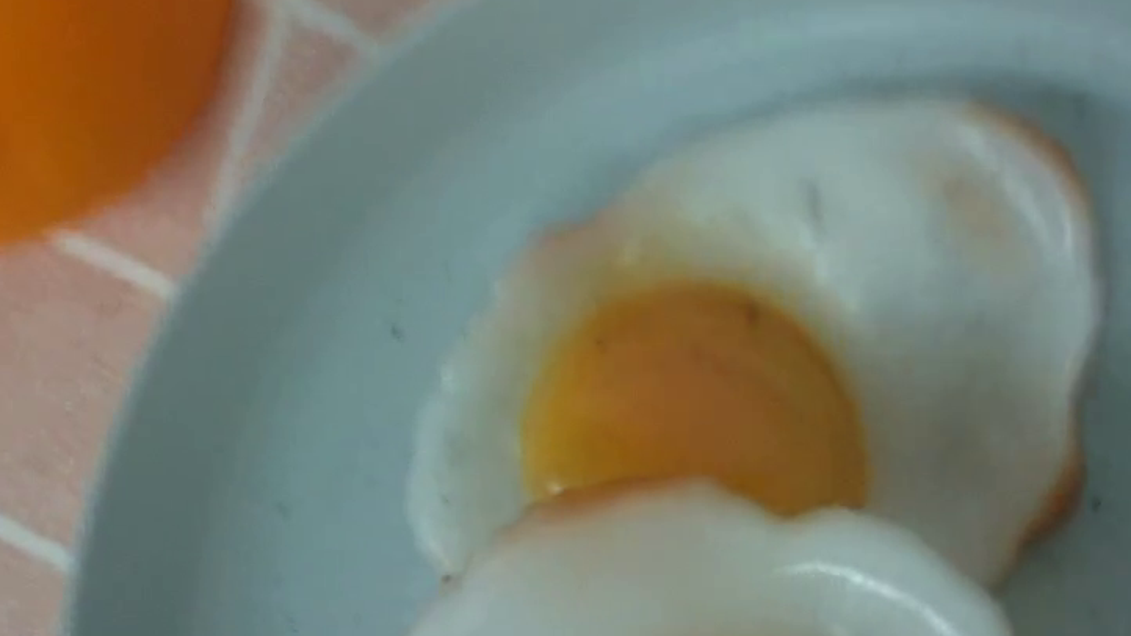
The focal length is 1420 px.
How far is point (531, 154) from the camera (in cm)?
17.3
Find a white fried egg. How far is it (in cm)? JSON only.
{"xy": [802, 331], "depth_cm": 16.0}
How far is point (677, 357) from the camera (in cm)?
15.9
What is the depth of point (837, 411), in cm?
15.7
